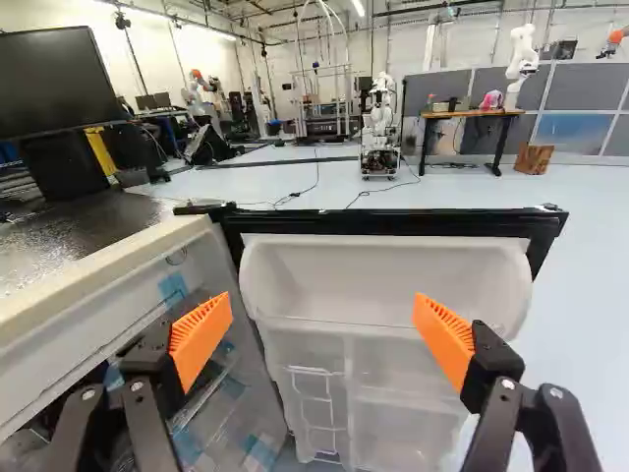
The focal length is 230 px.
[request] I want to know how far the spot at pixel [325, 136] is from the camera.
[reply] Roughly 633.1 cm.
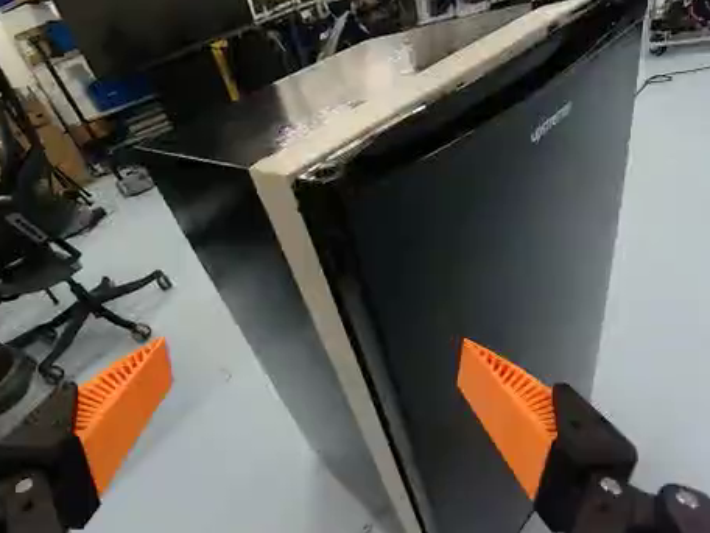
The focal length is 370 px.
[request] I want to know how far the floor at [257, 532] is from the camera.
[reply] Roughly 73.2 cm.
